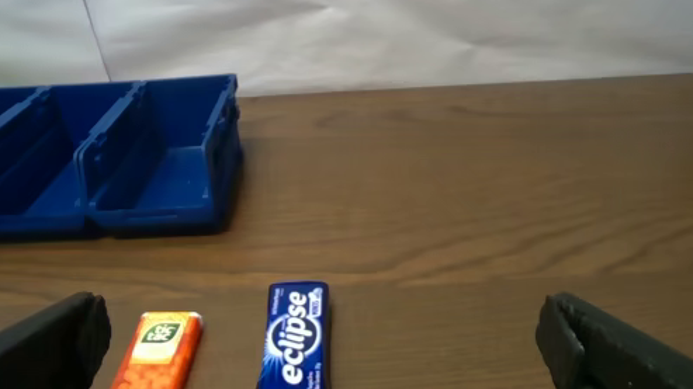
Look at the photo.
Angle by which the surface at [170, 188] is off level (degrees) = 0
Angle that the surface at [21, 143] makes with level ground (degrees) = 88
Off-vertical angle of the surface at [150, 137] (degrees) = 4
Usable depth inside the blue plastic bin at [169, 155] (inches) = 3.1
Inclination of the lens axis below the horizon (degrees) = 36
